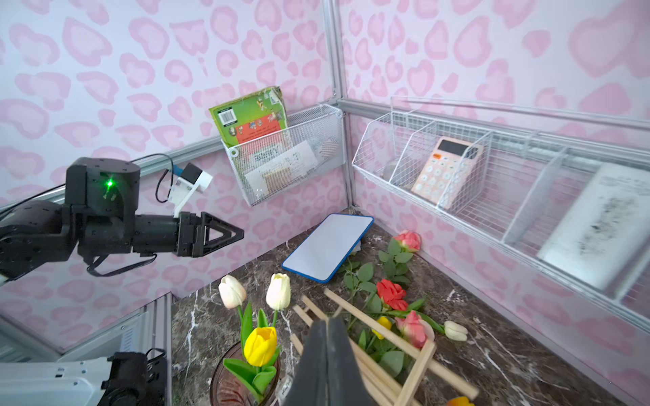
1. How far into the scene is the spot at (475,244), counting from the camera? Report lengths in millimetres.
566
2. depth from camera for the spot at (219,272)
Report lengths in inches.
32.1
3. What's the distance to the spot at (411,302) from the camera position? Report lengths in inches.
23.1
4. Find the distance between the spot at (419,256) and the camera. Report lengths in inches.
27.5
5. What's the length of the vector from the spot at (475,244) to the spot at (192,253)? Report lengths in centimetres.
61.9
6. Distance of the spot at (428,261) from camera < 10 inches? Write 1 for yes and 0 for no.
0
